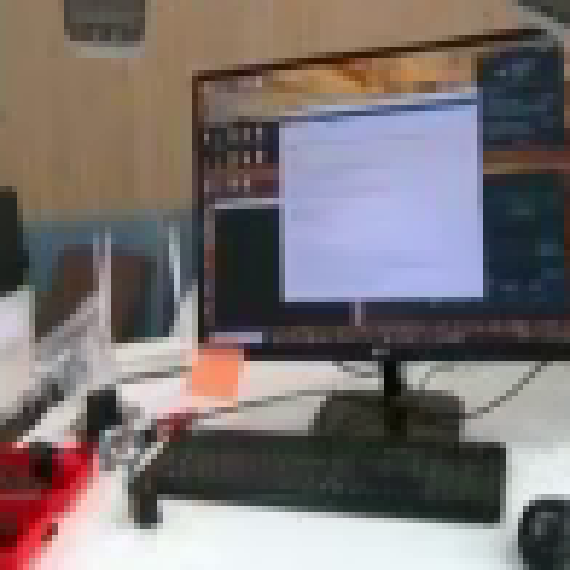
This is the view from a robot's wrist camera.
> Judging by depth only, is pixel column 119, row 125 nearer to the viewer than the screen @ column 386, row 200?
No
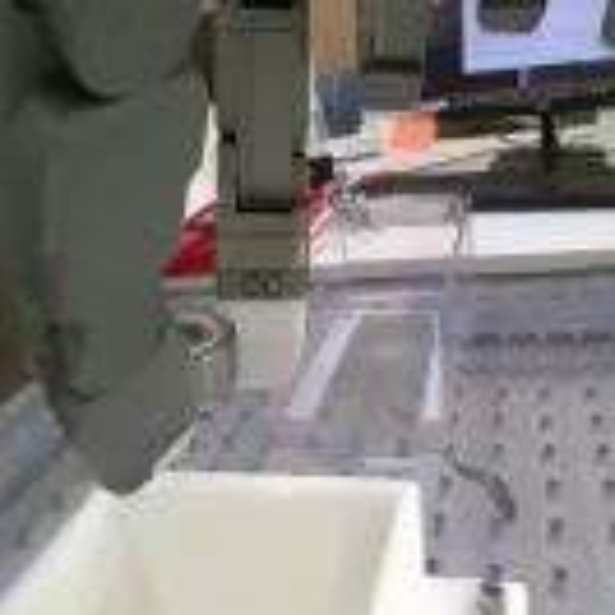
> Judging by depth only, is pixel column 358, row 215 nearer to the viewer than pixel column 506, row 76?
Yes
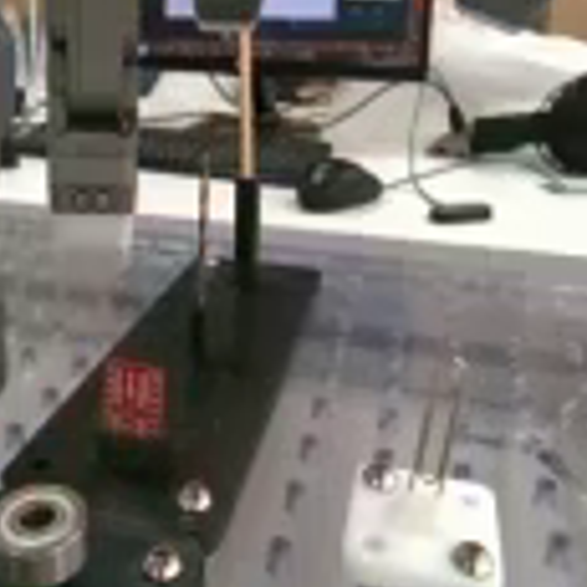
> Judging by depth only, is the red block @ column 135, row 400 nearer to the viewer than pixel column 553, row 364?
Yes
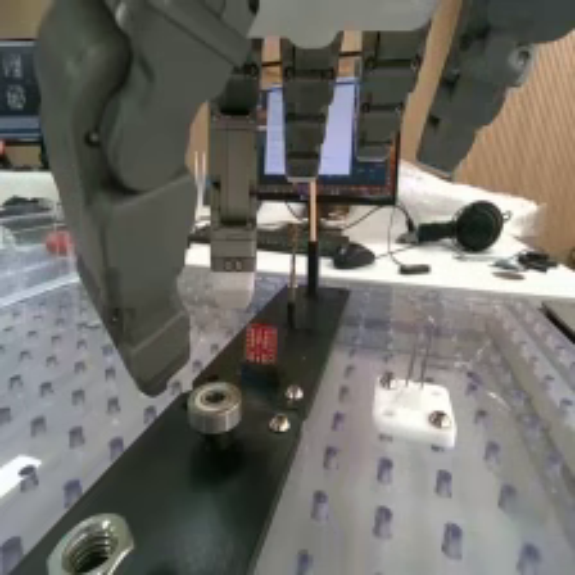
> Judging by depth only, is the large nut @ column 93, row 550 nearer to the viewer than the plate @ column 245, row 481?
Yes
